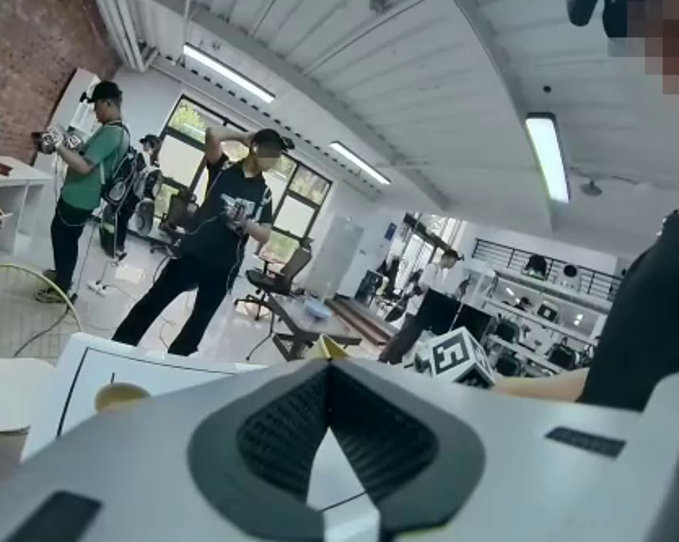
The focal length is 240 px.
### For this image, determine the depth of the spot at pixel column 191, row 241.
I'd estimate 1.216m.

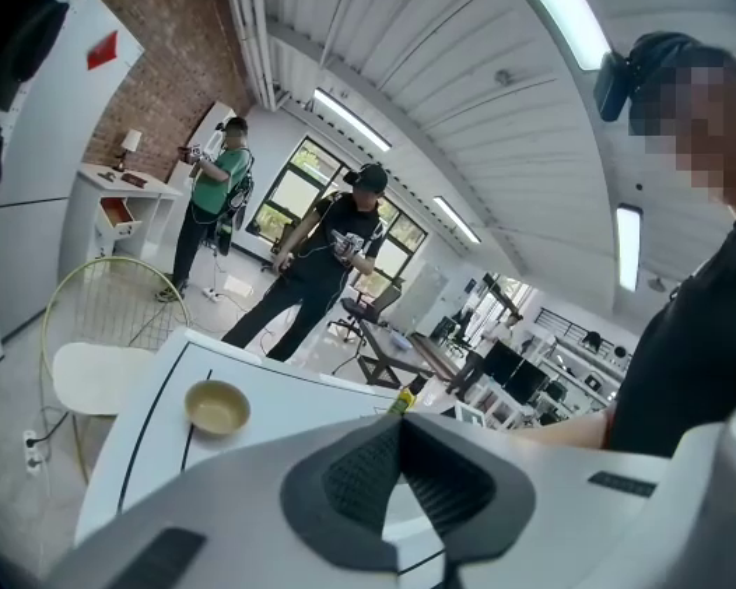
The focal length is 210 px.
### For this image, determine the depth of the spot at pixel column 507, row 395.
I'd estimate 1.953m.

